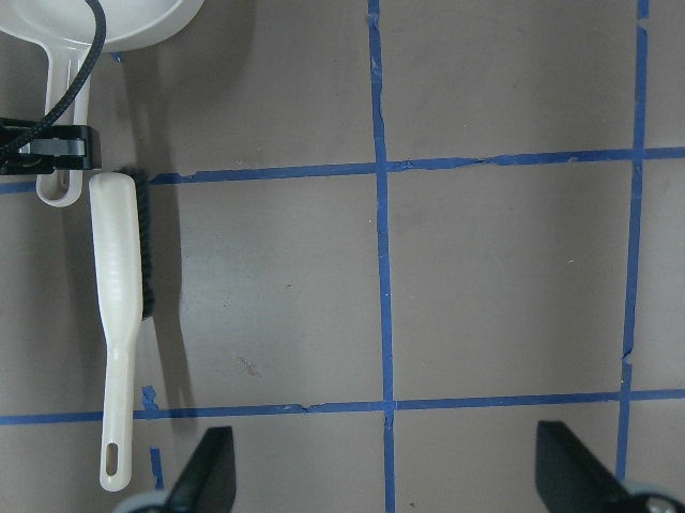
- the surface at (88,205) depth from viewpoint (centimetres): 47.7
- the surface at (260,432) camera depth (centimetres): 51.5
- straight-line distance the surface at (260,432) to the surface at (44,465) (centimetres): 23.7
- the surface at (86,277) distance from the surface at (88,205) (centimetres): 7.1
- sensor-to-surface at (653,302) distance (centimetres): 48.2
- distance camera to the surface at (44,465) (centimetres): 52.7
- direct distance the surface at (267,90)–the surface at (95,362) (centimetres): 32.2
